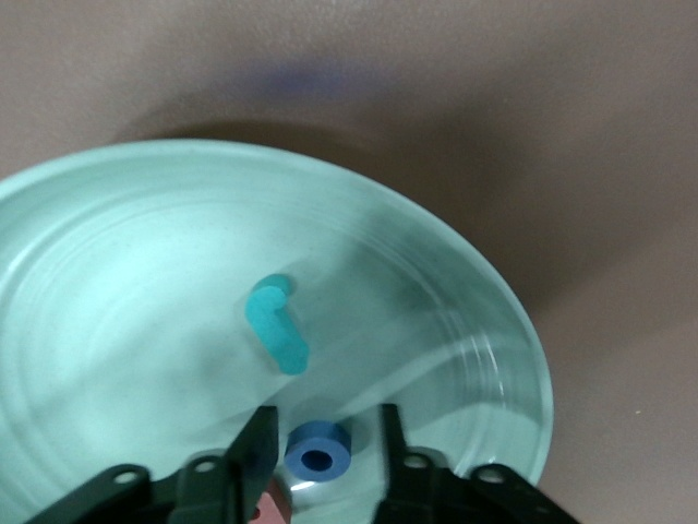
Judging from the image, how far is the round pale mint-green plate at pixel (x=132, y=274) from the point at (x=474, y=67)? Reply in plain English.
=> That's roughly 110 mm.
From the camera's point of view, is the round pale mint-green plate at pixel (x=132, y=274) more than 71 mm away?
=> yes
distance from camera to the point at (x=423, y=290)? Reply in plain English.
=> It's roughly 126 mm from the lens.
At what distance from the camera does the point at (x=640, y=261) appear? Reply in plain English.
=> Close to 134 mm.
